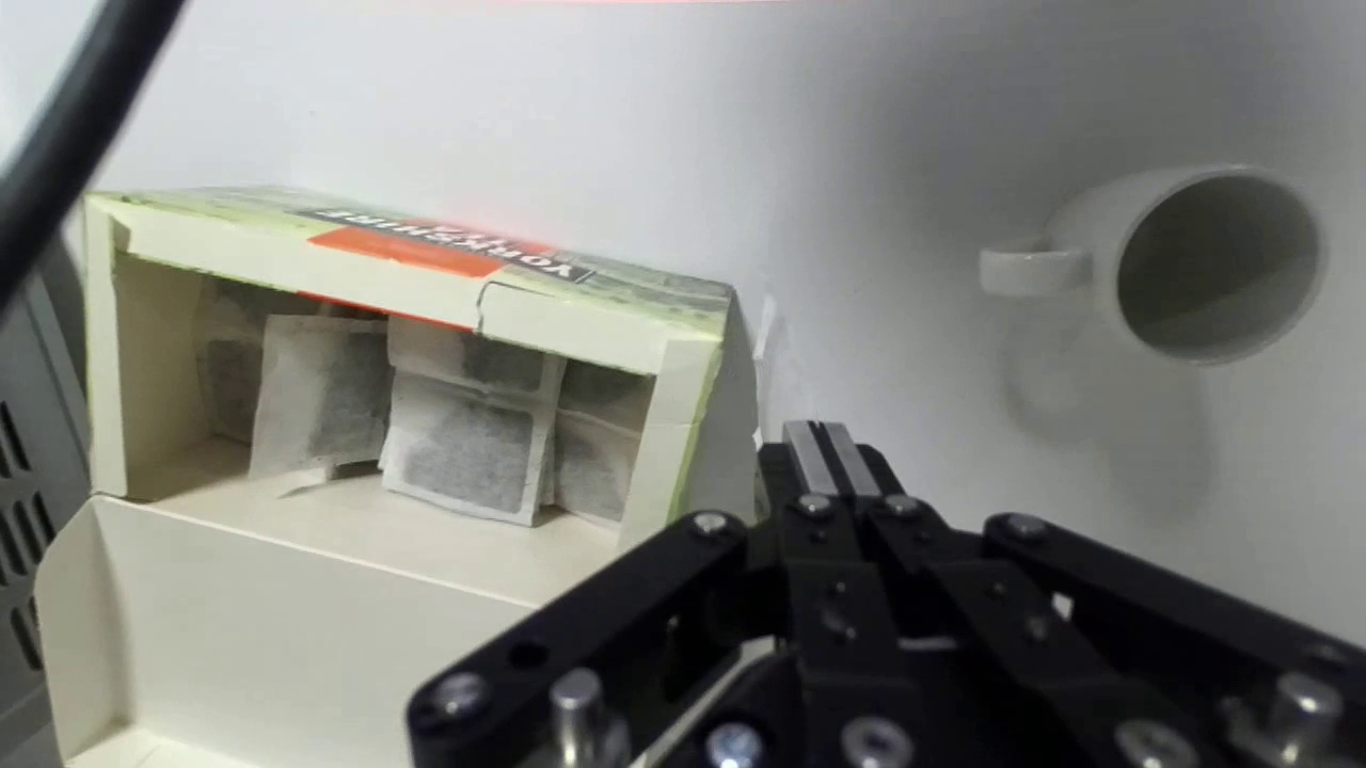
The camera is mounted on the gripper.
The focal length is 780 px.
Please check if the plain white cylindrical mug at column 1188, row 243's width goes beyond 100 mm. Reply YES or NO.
NO.
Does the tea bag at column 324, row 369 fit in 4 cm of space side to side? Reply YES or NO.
NO.
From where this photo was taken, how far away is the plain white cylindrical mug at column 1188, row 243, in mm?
336 mm.
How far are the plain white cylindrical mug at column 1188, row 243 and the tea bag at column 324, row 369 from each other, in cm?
38.4 cm.
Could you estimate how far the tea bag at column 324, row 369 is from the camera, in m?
0.356 m.
